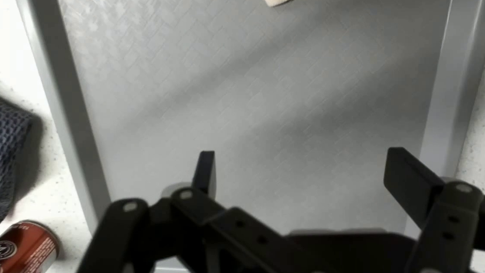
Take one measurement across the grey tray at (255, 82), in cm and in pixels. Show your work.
True size ≈ 30.3 cm
Edge pixels: (50, 104), (472, 104)
Apparent size = 472 − 50 = 422 px
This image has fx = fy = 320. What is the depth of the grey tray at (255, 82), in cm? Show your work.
Depth = focal length × true size / apparent size = 320 × 30.3 / 422 = 23.0 cm
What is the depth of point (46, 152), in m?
0.288
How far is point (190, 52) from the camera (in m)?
0.232
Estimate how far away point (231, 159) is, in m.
0.265
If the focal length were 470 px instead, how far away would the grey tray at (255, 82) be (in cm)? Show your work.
Depth = focal length × true size / apparent size = 470 × 30.3 / 422 = 33.7 cm
